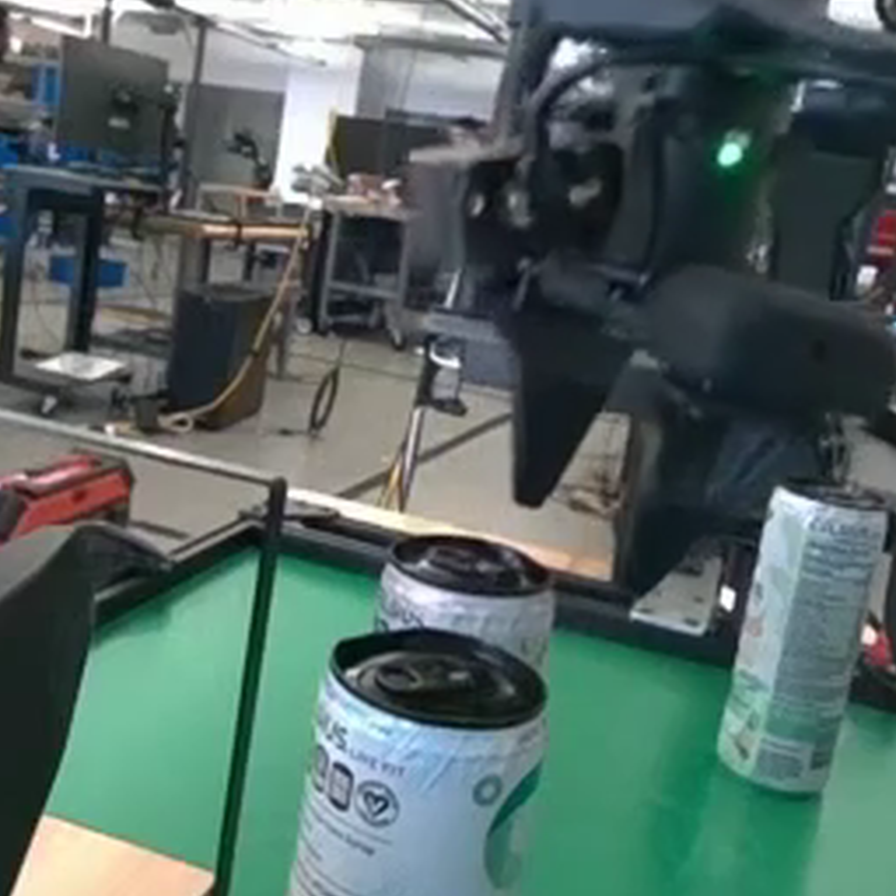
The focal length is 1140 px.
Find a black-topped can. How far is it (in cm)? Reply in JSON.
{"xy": [463, 582], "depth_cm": 35.8}
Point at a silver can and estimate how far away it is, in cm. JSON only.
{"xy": [432, 701], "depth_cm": 26.4}
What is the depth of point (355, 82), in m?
5.250
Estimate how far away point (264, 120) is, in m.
5.228
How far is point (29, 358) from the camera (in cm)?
483.4
